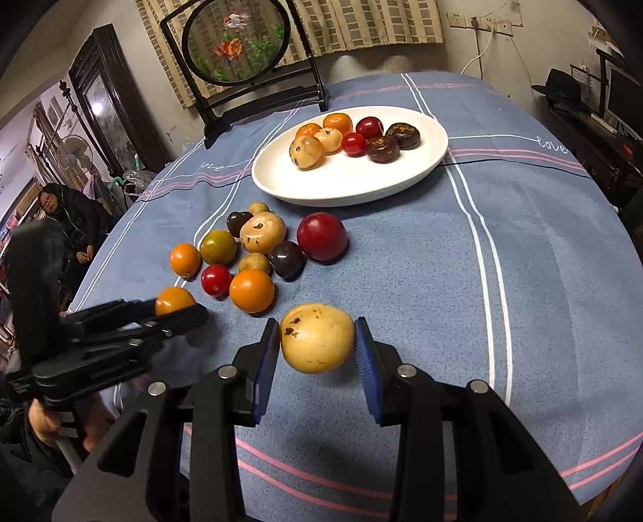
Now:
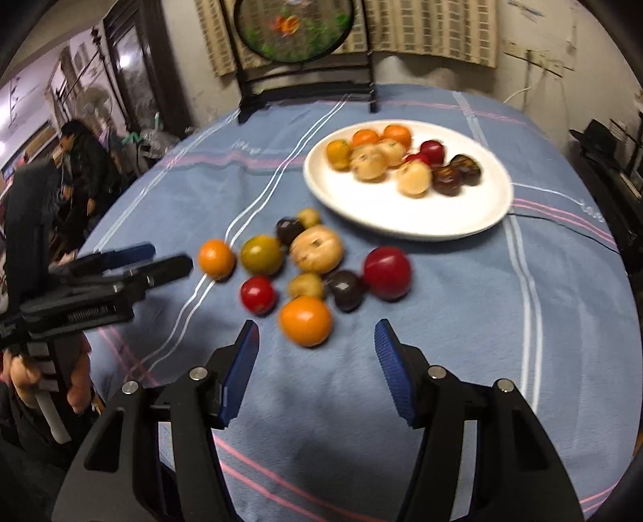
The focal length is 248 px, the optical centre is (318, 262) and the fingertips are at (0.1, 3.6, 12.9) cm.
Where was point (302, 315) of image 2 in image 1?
[243, 284]
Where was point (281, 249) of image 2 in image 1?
[234, 239]
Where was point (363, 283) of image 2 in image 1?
[302, 251]
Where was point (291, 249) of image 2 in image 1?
[240, 236]
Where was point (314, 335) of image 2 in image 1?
[257, 301]
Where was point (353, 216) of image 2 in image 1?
[291, 197]
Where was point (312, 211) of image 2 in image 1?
[260, 202]
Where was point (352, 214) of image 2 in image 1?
[286, 194]
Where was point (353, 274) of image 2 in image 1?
[293, 245]
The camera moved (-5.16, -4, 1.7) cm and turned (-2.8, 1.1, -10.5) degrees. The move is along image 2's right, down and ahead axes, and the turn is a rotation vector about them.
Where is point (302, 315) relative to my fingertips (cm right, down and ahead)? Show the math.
Match in image 1: (243, 284)
Lens distortion: small
With the camera's turn undone = (243, 284) rotated by (2.8, -1.1, 10.5) degrees = (236, 257)
Shift in x = 236 - 302 = -66 px
Pixels from centre = 236 - 318 = -82 px
Depth = (focal length * move right - pixels from centre * move ahead) / shift = (248 * (-5.16) - (-82) * 1.7) / (-66) = (-1279.68 - (-139.4)) / (-66) = -1140.28 / (-66) = 17.3 cm
Right of the camera = (x - centre x) * depth / focal length = (302 - 318) * 17.3 / 248 = -1.1 cm
Down from the camera = (y - centre y) * depth / focal length = (315 - 262) * 17.3 / 248 = 3.7 cm
From the fingertips = (right, down, depth) - fingertips = (-1.1, 3.7, 17.3) - (0.1, 3.6, 12.9) = (-1.2, 0.1, 4.4) cm
Between the fingers? no
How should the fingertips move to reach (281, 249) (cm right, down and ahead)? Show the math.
Match in image 1: (234, 239)
Lens distortion: too large to triangulate
Depth by eye ≈ 22.1 cm
Right of the camera = (x - centre x) * depth / focal length = (281 - 318) * 22.1 / 248 = -3.3 cm
Down from the camera = (y - centre y) * depth / focal length = (249 - 262) * 22.1 / 248 = -1.2 cm
From the fingertips = (right, down, depth) - fingertips = (-3.3, -1.2, 22.1) - (0.1, 3.6, 12.9) = (-3.4, -4.8, 9.2) cm
Between the fingers? no
